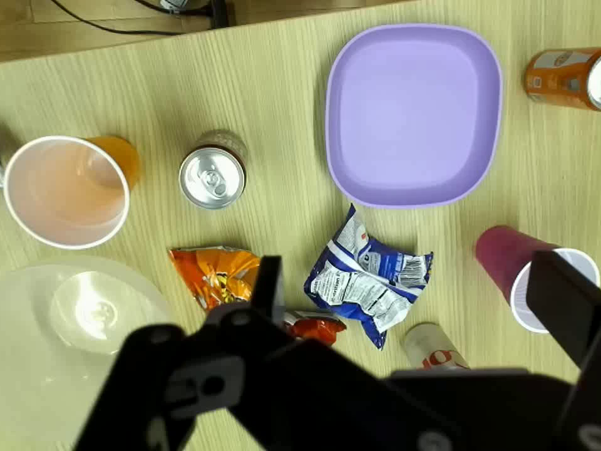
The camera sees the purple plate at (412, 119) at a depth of 49cm.
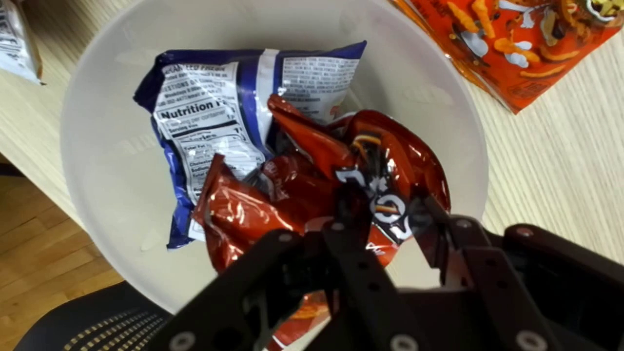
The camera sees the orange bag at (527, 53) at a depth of 18cm.
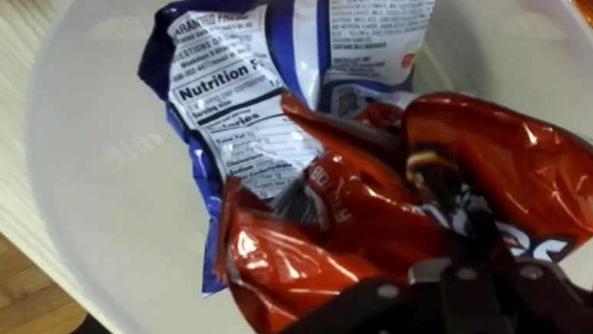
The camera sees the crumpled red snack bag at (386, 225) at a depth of 16cm.
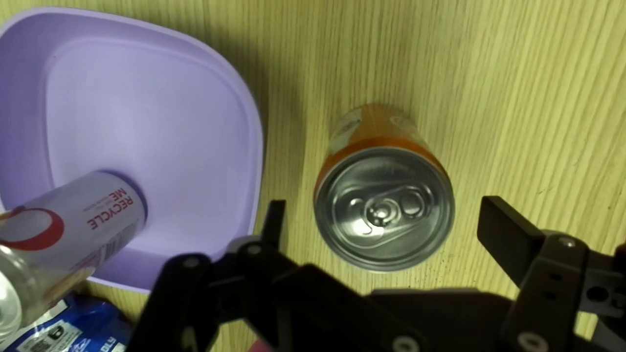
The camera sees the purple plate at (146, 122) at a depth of 25cm.
